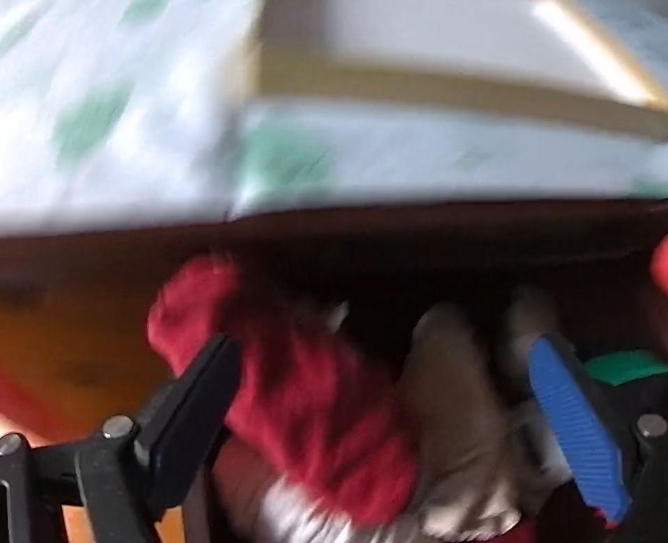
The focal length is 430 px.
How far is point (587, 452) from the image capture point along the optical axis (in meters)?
0.07

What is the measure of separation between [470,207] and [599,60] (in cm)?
27.0

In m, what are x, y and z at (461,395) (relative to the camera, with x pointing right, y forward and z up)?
(0.077, 0.248, -0.078)

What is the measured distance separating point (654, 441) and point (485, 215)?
15.7 cm

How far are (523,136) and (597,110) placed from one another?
0.210 ft

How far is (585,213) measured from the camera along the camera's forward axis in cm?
21.3

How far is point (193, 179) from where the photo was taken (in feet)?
0.63

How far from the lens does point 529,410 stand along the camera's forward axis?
0.27 metres

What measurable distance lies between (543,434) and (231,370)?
0.793 feet

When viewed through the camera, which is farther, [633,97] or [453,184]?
[633,97]

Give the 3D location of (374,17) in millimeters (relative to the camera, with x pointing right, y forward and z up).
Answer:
(30, 313, 213)

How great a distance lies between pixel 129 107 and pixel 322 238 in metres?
0.15

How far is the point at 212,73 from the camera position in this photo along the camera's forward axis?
0.803ft

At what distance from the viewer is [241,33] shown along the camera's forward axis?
280 millimetres

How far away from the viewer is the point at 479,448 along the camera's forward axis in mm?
228

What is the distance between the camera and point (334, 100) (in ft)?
0.75

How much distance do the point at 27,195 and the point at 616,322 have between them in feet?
1.52

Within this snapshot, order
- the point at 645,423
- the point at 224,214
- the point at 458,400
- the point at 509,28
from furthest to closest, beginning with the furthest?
the point at 509,28 → the point at 458,400 → the point at 224,214 → the point at 645,423

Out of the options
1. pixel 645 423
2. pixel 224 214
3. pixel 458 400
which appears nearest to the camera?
pixel 645 423

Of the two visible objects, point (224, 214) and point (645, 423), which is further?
point (224, 214)

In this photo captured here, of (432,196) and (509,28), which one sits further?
(509,28)

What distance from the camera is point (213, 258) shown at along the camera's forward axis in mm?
196

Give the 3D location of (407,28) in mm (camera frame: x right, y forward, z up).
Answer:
(57, 307, 200)
